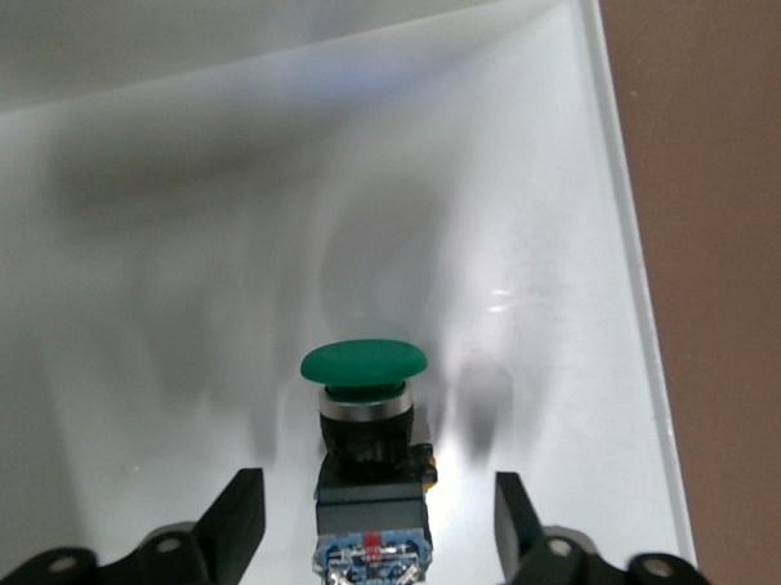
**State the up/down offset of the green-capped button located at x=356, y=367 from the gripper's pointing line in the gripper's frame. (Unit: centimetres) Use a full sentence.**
The up/down move of the end effector in its own frame that lines it up with the green-capped button located at x=356, y=367 is 4.4 centimetres up.

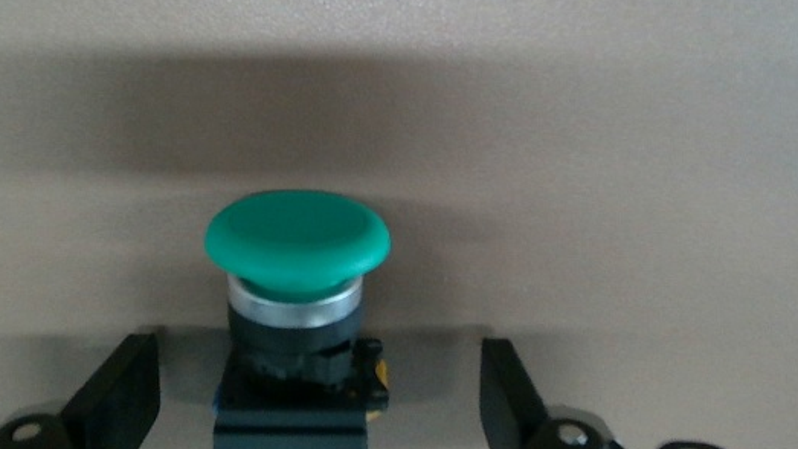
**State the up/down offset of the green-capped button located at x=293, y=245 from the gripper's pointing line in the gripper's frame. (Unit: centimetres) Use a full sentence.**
The up/down move of the end effector in its own frame that lines it up with the green-capped button located at x=293, y=245 is 4.4 centimetres up.

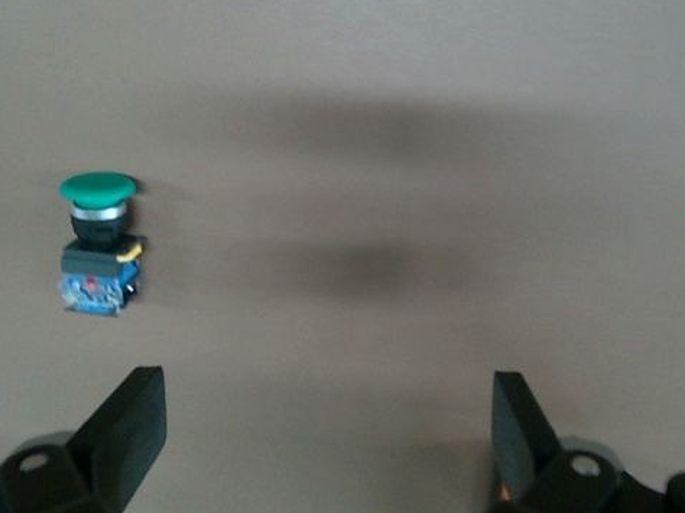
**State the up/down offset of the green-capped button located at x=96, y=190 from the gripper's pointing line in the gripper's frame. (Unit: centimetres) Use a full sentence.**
The up/down move of the end effector in its own frame that lines it up with the green-capped button located at x=96, y=190 is 3.9 centimetres up.

